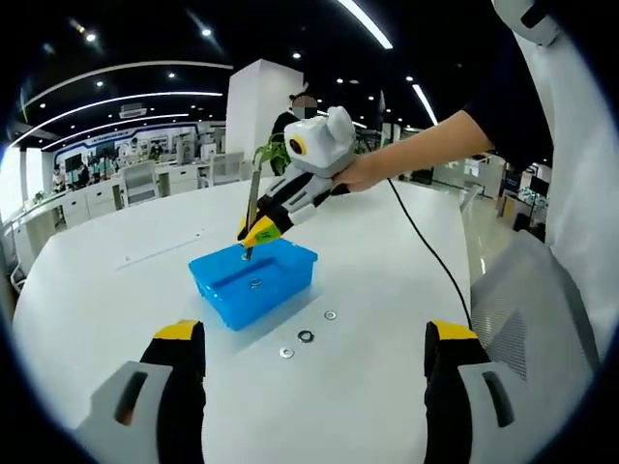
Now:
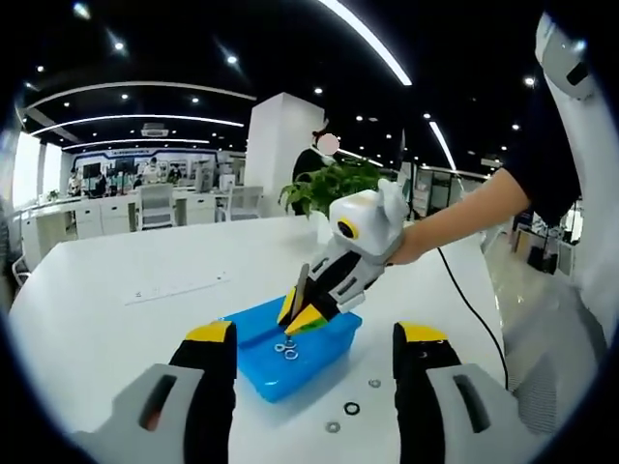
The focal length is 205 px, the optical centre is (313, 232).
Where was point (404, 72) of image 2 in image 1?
[384, 36]
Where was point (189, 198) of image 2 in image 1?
[171, 172]
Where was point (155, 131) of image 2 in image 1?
[133, 112]
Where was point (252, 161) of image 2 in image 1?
[232, 130]
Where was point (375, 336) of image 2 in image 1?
[334, 277]
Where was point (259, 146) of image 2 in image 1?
[238, 114]
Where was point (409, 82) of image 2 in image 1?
[390, 45]
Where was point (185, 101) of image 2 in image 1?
[161, 78]
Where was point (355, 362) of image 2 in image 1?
[314, 297]
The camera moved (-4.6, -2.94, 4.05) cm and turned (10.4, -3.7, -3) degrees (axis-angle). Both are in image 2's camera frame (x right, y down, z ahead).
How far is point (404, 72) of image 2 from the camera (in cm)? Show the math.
Match in image 1: (384, 36)
Lens distortion: too large to triangulate
Estimated depth ≈ 171.5 cm
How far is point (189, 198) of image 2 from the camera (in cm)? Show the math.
Match in image 1: (171, 172)
Lens distortion: too large to triangulate
Estimated depth ≈ 217.8 cm
